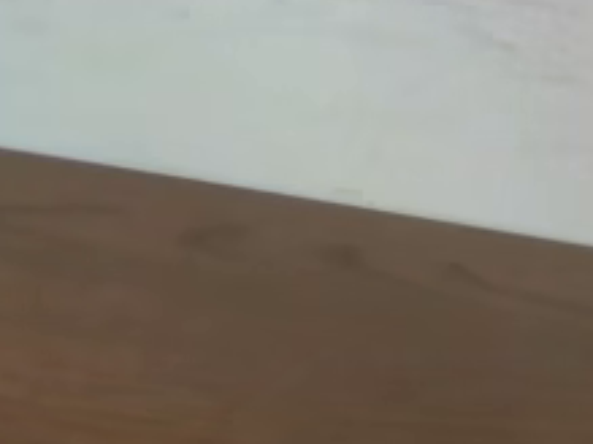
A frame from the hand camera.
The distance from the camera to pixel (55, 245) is 49.3 cm.
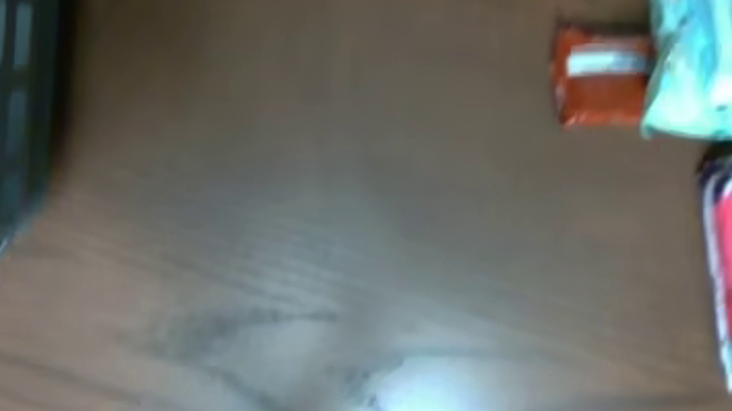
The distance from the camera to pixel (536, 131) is 34.1 cm.
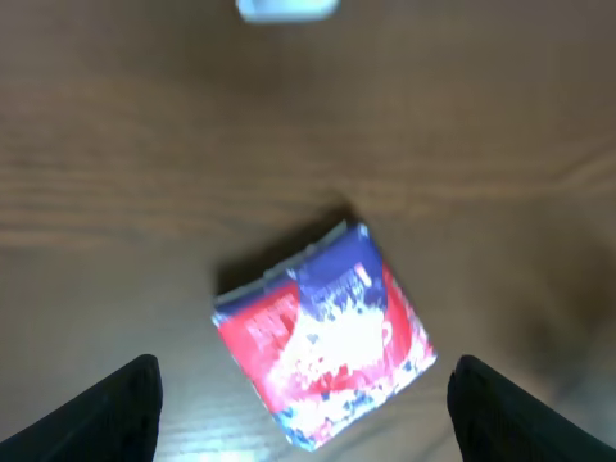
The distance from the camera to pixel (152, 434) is 9.8 cm.
